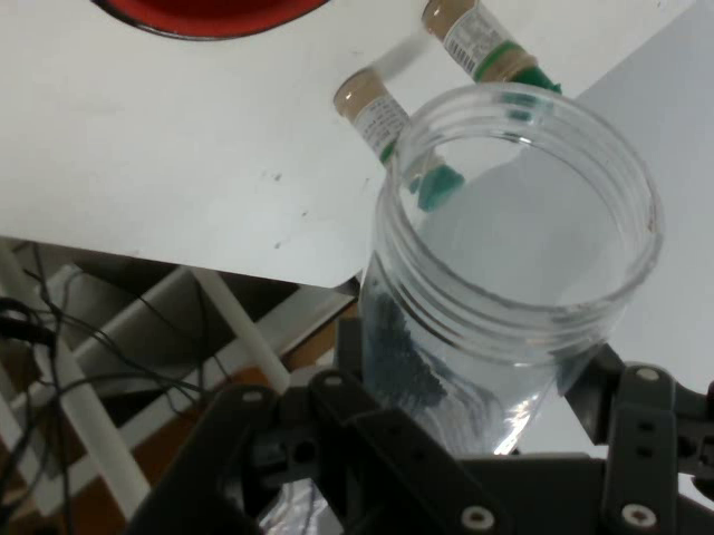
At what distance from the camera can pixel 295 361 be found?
1.45 m

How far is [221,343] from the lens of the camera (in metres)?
1.39

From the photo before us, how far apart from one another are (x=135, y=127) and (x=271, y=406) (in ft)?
0.86

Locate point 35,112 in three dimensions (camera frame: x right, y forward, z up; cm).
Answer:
(-14.4, 30.5, 6.9)

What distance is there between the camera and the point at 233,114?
404 millimetres

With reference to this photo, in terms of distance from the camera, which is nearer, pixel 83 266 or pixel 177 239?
pixel 177 239

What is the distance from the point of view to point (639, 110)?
103.6 cm

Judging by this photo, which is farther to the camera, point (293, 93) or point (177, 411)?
point (177, 411)

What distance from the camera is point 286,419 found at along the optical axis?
139 mm

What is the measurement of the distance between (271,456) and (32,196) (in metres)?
0.27

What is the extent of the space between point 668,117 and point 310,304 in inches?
27.05

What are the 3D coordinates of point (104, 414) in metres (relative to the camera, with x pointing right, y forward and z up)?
(-0.305, 0.820, -0.178)

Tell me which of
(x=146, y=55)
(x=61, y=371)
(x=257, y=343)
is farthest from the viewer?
(x=257, y=343)

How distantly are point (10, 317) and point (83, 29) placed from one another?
52.9 centimetres

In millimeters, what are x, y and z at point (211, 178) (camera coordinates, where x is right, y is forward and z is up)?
(-98, 451, 59)

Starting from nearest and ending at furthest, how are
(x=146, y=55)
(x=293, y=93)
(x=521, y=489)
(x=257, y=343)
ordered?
(x=521, y=489) < (x=146, y=55) < (x=293, y=93) < (x=257, y=343)

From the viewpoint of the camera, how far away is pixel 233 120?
41.0cm

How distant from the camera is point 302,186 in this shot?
55.4cm

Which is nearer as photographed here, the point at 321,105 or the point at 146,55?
the point at 146,55

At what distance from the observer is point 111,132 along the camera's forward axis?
0.35 metres

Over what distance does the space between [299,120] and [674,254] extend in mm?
776

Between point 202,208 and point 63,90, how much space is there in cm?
18.1

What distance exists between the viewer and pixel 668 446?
0.372ft
